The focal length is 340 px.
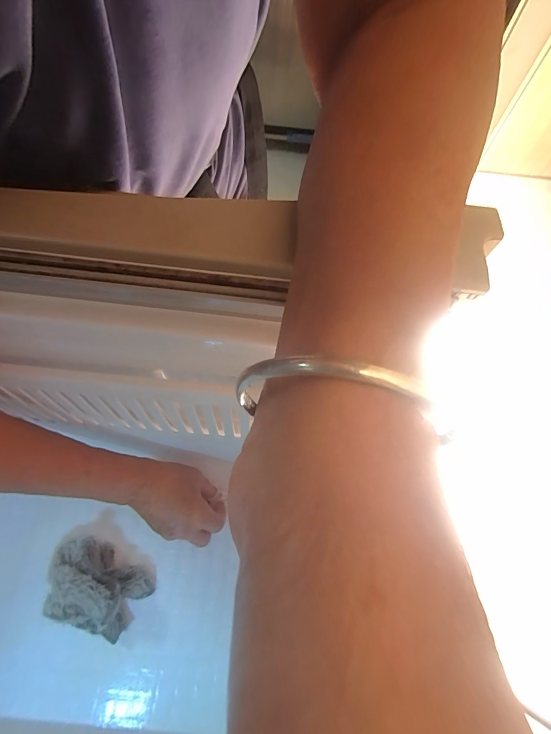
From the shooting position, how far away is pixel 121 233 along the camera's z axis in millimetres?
170

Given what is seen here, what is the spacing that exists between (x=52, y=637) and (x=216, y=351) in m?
0.41

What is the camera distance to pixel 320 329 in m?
0.08

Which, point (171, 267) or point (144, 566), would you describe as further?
point (144, 566)

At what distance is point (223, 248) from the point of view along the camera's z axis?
0.555 feet

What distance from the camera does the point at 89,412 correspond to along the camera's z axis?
30.0 centimetres

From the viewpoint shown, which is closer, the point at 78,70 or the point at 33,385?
the point at 78,70

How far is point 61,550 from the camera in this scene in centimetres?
40.0

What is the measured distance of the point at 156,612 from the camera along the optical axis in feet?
1.31

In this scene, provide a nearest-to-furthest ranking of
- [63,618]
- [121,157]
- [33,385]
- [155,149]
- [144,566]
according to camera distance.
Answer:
[121,157]
[155,149]
[33,385]
[63,618]
[144,566]

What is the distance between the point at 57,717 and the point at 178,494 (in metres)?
0.26

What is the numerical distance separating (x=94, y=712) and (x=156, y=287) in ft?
1.52

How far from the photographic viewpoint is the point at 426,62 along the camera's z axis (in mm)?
127

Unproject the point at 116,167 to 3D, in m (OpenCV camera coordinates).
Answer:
(-0.092, -0.115, 0.196)

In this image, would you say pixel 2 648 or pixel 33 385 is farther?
pixel 2 648

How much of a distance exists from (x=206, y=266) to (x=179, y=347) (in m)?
0.09

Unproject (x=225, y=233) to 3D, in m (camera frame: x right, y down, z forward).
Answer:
(-0.025, -0.067, 0.171)

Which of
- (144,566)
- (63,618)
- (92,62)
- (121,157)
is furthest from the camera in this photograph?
(144,566)

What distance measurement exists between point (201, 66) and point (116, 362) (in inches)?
7.48

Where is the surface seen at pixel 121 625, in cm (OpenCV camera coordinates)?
(-17.2, 29.0, 38.2)

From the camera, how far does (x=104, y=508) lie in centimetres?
44.2

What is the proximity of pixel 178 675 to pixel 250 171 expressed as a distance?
1.968 feet

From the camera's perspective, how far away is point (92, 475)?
31.0 cm
